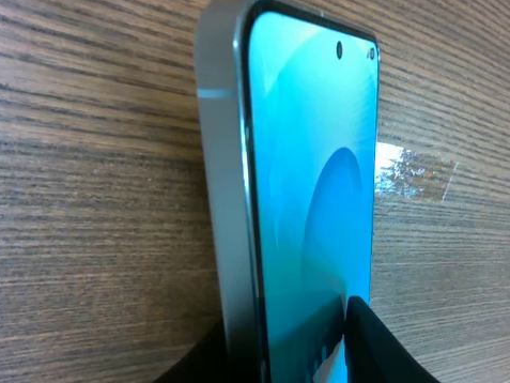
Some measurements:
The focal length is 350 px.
the phone alignment move from the gripper's centerline	Left by 0.00 m / up by 0.07 m
